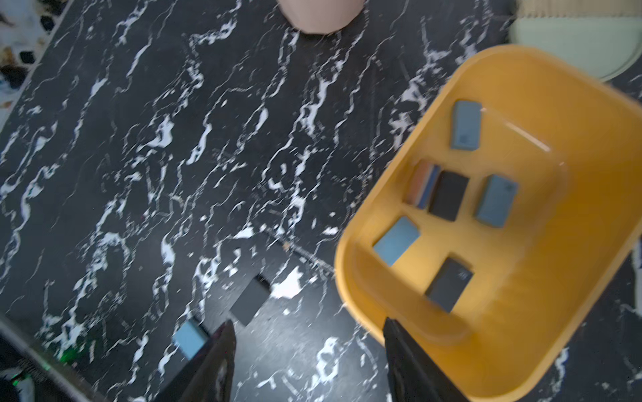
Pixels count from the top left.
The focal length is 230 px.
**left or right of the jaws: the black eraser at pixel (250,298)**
left

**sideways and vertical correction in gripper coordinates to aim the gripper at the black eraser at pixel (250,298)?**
left by 6.7 centimeters, down by 10.7 centimeters

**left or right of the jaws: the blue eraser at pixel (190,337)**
left

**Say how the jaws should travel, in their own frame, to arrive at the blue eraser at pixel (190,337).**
left by 13.4 centimeters, down by 14.6 centimeters, forward by 9.6 centimeters

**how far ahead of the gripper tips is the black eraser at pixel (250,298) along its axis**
11.2 centimeters

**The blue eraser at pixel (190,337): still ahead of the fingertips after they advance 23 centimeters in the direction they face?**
no

